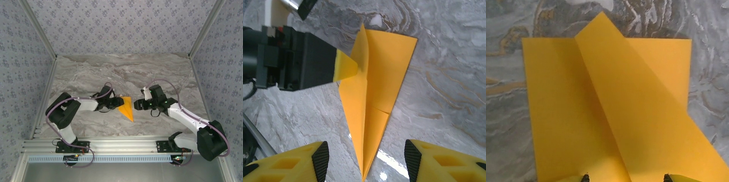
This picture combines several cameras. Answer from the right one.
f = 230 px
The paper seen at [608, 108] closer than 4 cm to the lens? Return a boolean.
false
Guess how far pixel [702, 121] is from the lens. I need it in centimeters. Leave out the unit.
15.8
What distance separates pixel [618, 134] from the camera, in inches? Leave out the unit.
4.1
